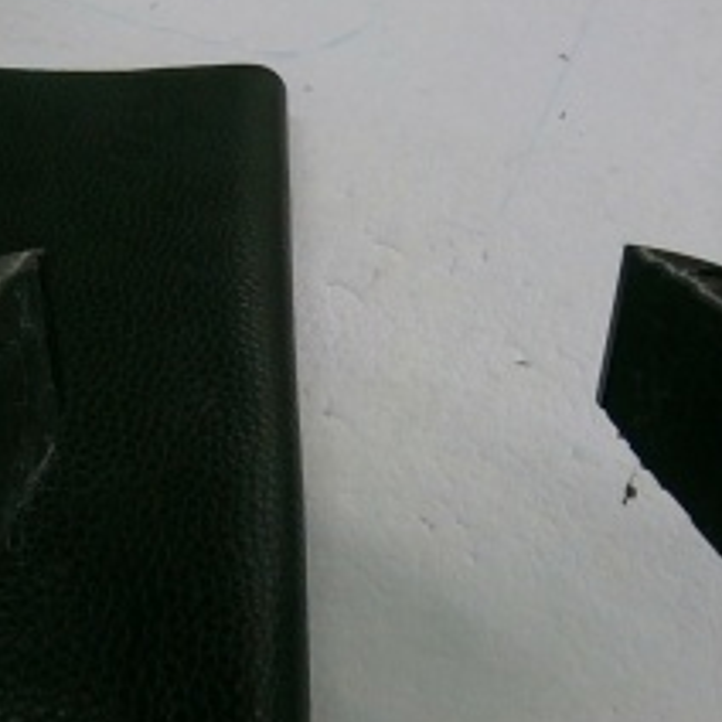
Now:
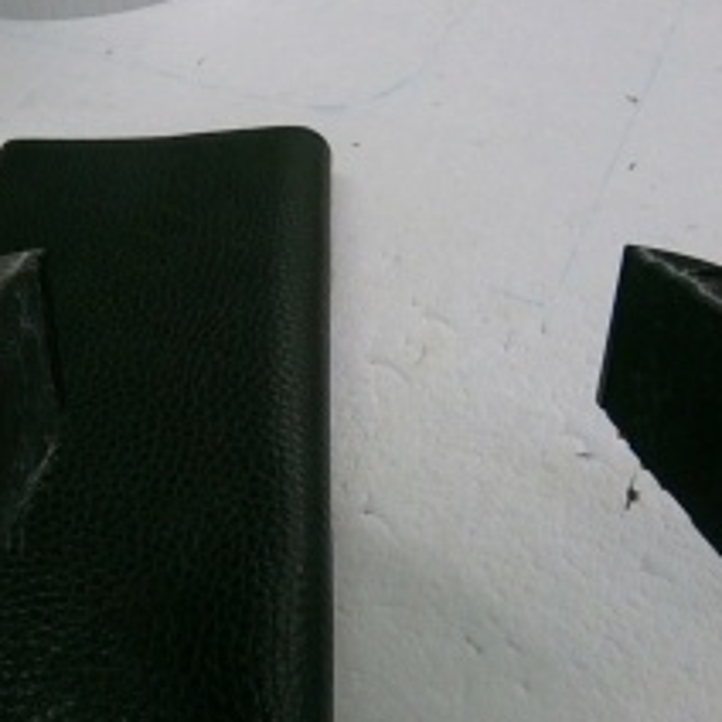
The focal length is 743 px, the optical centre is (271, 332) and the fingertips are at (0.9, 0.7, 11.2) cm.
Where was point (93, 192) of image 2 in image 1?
[57, 120]
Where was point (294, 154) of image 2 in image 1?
[253, 92]
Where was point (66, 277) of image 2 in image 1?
[34, 198]
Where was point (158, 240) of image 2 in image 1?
[124, 165]
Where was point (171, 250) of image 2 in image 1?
[138, 174]
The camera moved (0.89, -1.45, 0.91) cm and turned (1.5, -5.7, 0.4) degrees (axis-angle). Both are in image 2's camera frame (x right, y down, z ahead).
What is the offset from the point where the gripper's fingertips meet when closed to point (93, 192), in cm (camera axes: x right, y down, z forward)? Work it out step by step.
Match in image 1: (57, 120)
Lens distortion: small
Without the rotation = (57, 120) rotated by (-1.5, 5.7, -0.4) degrees = (135, 147)
Disparity in y = 147 - 192 = -45 px
Pixels from centre = 147 - 332 = -185 px
Depth = (focal length * move down - pixels from centre * move ahead) / disparity = (743 * (-1.45) - (-185) * 0.91) / (-45) = (-1077.35 - (-168.35)) / (-45) = -909 / (-45) = 20.2 cm
Right of the camera = (x - centre x) * depth / focal length = (93 - 271) * 20.2 / 743 = -4.8 cm
Down from the camera = (y - centre y) * depth / focal length = (192 - 332) * 20.2 / 743 = -3.8 cm
From the fingertips = (right, down, depth) - fingertips = (-4.8, -3.8, 20.2) - (0.9, 0.7, 11.2) = (-5.7, -4.5, 9.0) cm
Between the fingers? no
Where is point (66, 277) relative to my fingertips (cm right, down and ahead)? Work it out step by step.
Match in image 1: (34, 198)
Lens distortion: small
Without the rotation = (34, 198) rotated by (-1.5, 5.7, -0.4) degrees = (113, 223)
Disparity in y = 223 - 277 = -54 px
Pixels from centre = 223 - 332 = -109 px
Depth = (focal length * move down - pixels from centre * move ahead) / disparity = (743 * (-1.45) - (-109) * 0.91) / (-54) = (-1077.35 - (-99.19)) / (-54) = -978.16 / (-54) = 18.1 cm
Right of the camera = (x - centre x) * depth / focal length = (66 - 271) * 18.1 / 743 = -5.0 cm
Down from the camera = (y - centre y) * depth / focal length = (277 - 332) * 18.1 / 743 = -1.3 cm
From the fingertips = (right, down, depth) - fingertips = (-5.0, -1.3, 18.1) - (0.9, 0.7, 11.2) = (-5.9, -2.0, 6.9) cm
Between the fingers? no
